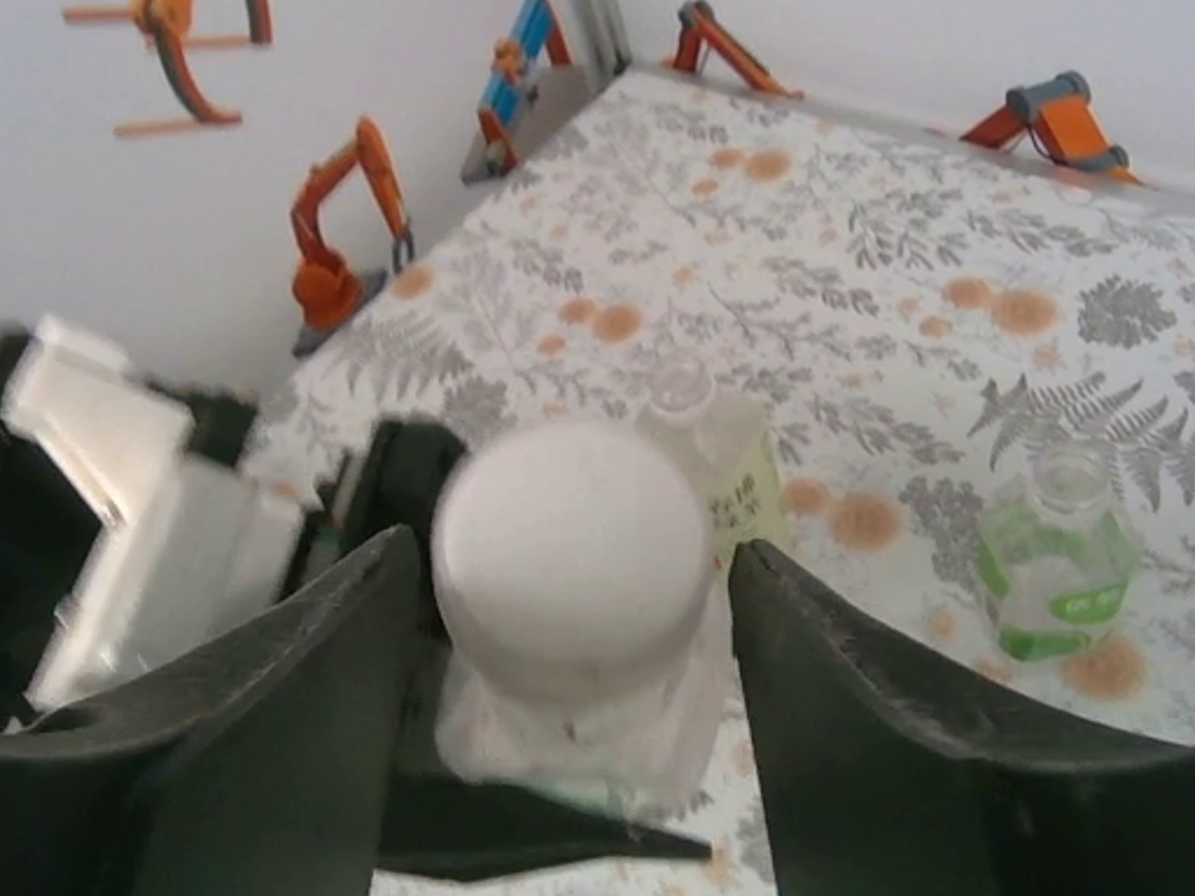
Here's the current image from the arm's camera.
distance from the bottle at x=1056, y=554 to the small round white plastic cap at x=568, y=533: 13.5 inches
